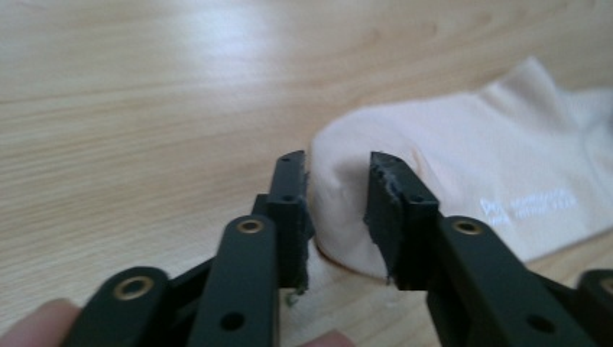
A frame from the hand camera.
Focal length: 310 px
### I'm wondering how far the point at column 200, row 145 is from the point at column 500, row 13. (in cm) Just the number.
22.1

### I'm wondering how far the point at column 599, row 36 is from the point at column 57, row 143. (in cm) Just the number.
32.1

### I'm wondering how far the point at column 518, row 42 is from the point at column 133, row 232. (in cm) Just the number.
23.7

### Looking at this photo, is the point at column 599, row 36 or the point at column 57, row 143 farther from where the picture was taken?
point at column 599, row 36

### I'd like to know which is nearer the camera: the point at column 133, row 232 or the point at column 599, row 29.
point at column 133, row 232

### What margin of depth does the point at column 518, row 42 have over the point at column 200, row 145? (in cm) Just the number.
7.5

### What's the distance to the point at column 500, row 13 from the camera position? (in cm) Just the number.
21.4

